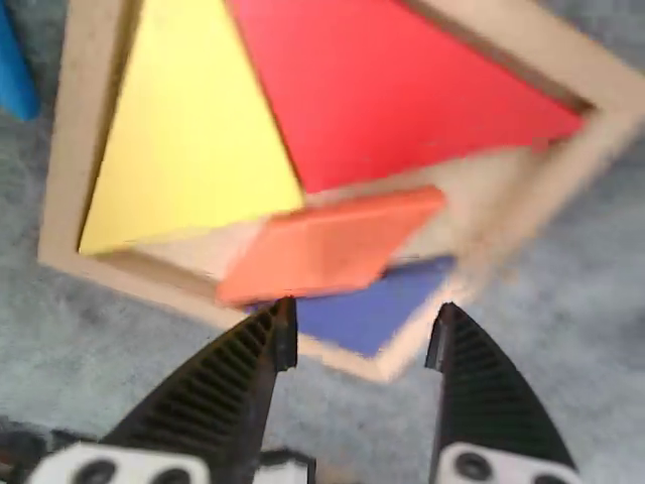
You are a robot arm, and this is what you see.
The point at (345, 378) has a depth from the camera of one hundred eighty-seven millimetres.
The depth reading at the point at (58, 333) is one hundred seventy-seven millimetres.
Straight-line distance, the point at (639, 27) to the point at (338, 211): eighty-three millimetres.
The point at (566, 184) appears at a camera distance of one hundred eighteen millimetres.
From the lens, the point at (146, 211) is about one hundred twenty-seven millimetres away.
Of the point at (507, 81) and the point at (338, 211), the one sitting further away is the point at (338, 211).
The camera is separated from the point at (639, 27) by one hundred four millimetres.
